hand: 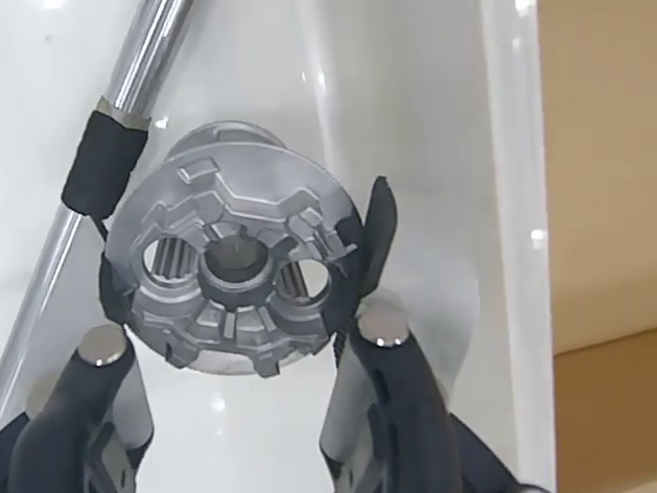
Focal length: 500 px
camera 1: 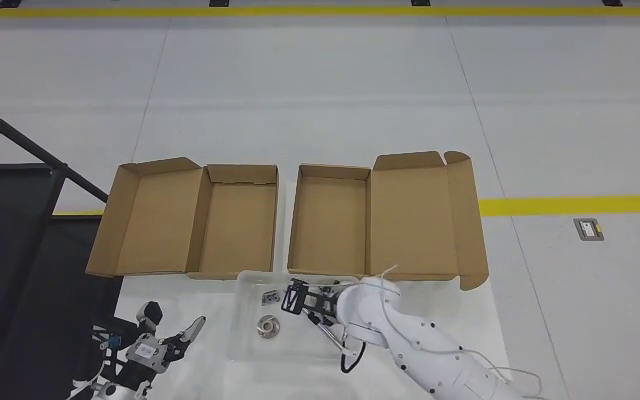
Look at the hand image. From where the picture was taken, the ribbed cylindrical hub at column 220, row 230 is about 10.6cm away.
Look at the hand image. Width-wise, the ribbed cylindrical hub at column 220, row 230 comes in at 5.4cm.
